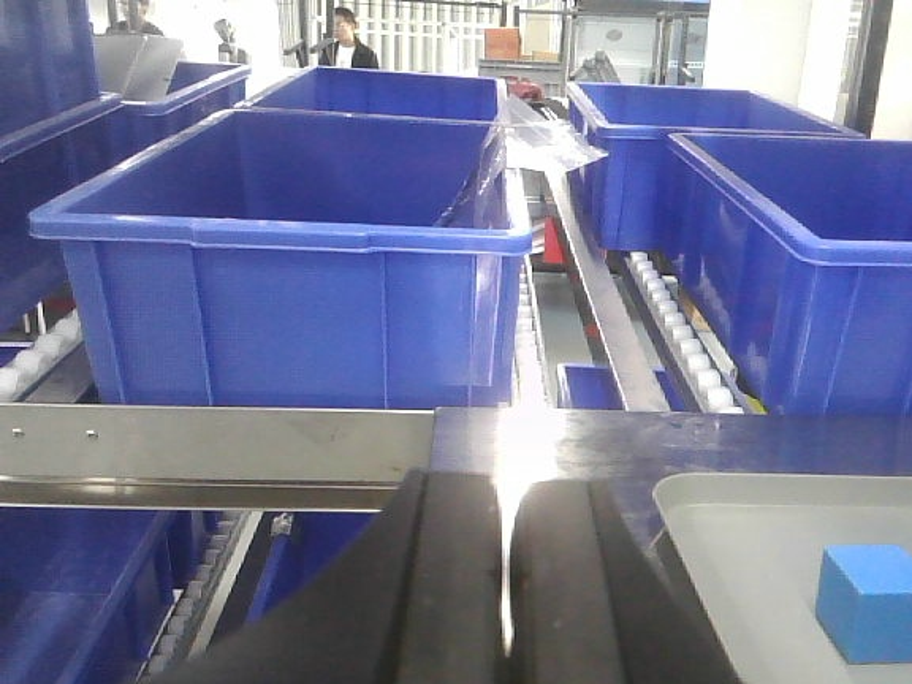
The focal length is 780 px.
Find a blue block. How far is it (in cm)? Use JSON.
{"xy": [877, 600], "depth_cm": 31.9}
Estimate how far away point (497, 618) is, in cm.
8.5
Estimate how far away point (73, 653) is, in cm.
100.6
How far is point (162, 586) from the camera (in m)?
1.13
